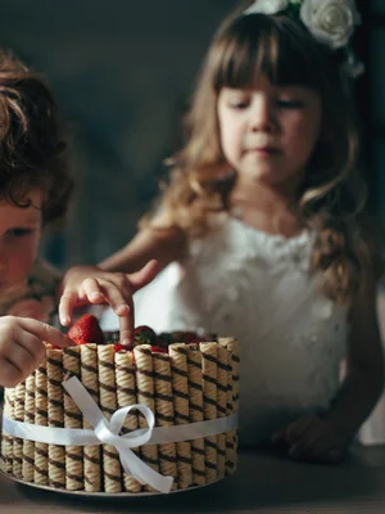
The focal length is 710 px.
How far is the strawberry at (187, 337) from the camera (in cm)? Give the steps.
Edges: (176, 337), (201, 337)
Real size: about 2.9 cm
Size in pixels = 201 - 176 = 25 px
Distance from the camera = focal length * real size / size in pixels = 710 * 2.9 / 25 = 82.4 cm
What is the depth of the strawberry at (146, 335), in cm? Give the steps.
Edges: (134, 336), (156, 336)
Real size: about 2.4 cm
Size in pixels = 156 - 134 = 22 px
Distance from the camera = focal length * real size / size in pixels = 710 * 2.4 / 22 = 77.5 cm
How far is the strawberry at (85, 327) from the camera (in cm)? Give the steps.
Edges: (67, 334), (104, 334)
Real size: about 4.0 cm
Size in pixels = 104 - 67 = 37 px
Distance from the camera = focal length * real size / size in pixels = 710 * 4.0 / 37 = 76.8 cm
